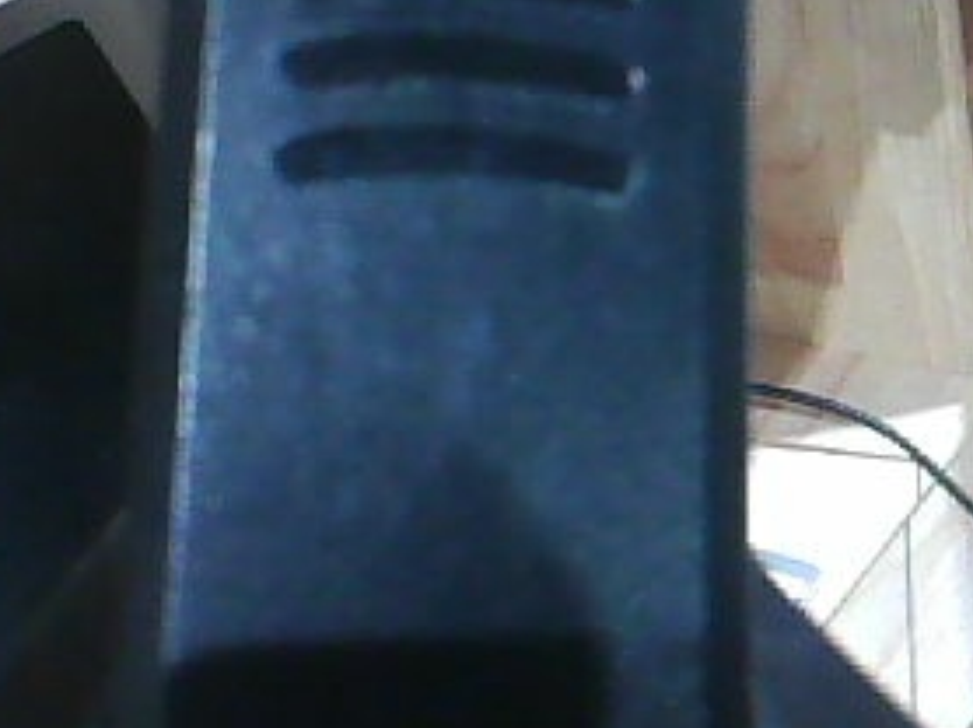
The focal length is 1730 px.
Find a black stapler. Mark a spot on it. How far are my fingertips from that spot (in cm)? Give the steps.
Where the fingertips would meet: at (415, 617), depth ≈ 12.0 cm
Black stapler: at (439, 229), depth ≈ 8.8 cm
Forward = object depth − fingertip depth = 8.8 − 12.0 = -3.2 cm
Right of the fingertips ≈ 0.1 cm
Down from the fingertips ≈ -2.8 cm
Distance = √(forward² + right² + down²) = √((-3.2)² + 0.1² + (-2.8)²) = 4.3 cm
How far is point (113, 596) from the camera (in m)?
0.09
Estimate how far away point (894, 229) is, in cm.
70.6
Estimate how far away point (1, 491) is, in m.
0.66
